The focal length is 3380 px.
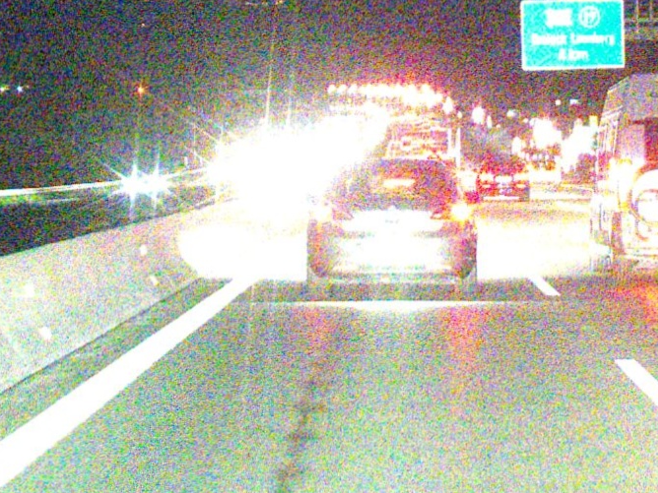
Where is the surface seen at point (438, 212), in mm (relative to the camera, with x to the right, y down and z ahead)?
(1085, -334, 33364)

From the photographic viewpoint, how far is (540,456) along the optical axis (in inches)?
661

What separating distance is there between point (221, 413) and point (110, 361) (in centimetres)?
520

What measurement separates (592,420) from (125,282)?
37.6 feet

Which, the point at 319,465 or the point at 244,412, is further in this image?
the point at 244,412

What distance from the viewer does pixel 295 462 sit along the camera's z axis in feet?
54.1

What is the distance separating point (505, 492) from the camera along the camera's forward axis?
593 inches

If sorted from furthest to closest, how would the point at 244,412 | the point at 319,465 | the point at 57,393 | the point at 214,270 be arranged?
the point at 214,270, the point at 57,393, the point at 244,412, the point at 319,465

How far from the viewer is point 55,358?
901 inches

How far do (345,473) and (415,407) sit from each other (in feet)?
13.5

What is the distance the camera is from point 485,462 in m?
16.6

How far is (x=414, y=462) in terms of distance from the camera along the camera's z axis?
16502mm

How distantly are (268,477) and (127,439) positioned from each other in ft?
7.14

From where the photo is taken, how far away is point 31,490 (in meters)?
15.1

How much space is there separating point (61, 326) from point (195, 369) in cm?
153

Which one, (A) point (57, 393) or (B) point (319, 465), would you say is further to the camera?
(A) point (57, 393)

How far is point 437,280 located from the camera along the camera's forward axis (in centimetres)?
3384

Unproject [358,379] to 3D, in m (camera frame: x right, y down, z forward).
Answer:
(0.19, 0.87, 22.19)

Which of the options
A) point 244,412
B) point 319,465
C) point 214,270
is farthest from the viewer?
point 214,270

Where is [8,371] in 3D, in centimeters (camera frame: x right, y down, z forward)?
(-196, 76, 2083)

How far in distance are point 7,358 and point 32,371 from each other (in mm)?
566

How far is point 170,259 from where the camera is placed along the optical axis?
35.1 metres
